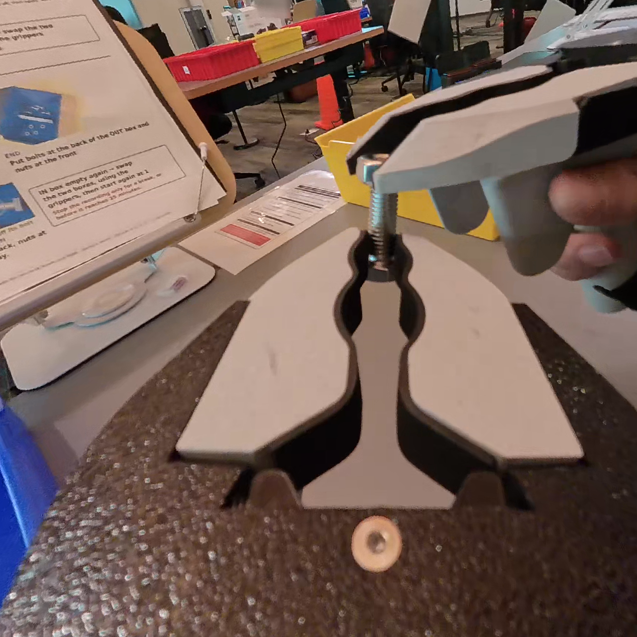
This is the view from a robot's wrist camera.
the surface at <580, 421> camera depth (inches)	2.5
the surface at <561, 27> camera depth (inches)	43.4
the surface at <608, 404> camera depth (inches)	2.6
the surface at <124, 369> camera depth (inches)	17.6
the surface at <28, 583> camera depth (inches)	2.4
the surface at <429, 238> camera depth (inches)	18.2
